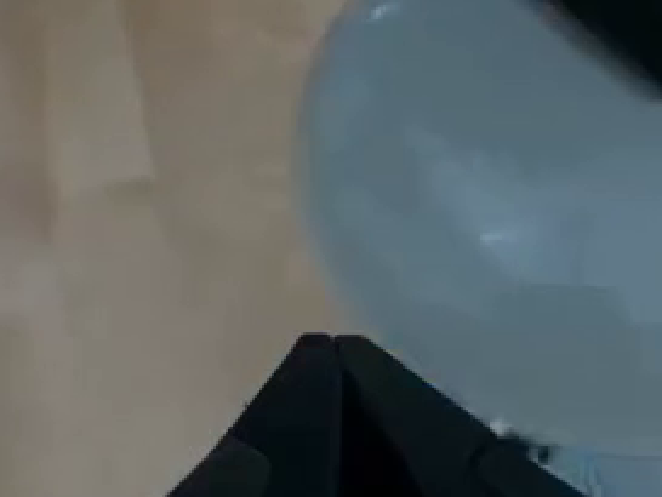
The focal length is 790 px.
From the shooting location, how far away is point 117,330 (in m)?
0.287

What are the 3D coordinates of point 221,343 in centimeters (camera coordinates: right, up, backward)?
(-4.0, -3.4, -28.3)

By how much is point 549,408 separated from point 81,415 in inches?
7.68

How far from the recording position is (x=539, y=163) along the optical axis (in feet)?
0.378

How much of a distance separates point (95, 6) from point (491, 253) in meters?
0.340

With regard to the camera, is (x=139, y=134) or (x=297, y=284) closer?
(x=297, y=284)

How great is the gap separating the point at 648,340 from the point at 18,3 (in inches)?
15.00

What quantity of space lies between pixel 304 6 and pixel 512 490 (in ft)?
1.150

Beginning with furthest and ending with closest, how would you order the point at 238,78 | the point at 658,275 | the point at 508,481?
the point at 238,78, the point at 658,275, the point at 508,481

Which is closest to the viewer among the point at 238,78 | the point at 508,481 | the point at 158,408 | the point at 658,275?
the point at 508,481

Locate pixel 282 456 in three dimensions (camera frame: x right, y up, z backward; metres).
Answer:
(-0.004, -0.018, -0.070)

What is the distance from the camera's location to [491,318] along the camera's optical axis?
4.50 inches

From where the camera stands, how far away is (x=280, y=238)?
1.010ft

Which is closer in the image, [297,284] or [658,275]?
[658,275]

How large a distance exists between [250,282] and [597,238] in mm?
196

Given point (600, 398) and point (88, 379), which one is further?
point (88, 379)

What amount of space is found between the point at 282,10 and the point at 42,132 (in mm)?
130

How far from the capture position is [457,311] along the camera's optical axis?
0.375 feet

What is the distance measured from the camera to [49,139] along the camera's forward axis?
344 mm

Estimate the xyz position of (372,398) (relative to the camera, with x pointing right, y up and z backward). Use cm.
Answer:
(0.4, -1.6, -8.4)

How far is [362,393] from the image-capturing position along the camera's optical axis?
0.086m

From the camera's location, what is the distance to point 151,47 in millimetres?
375

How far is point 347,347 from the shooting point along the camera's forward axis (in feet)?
0.333
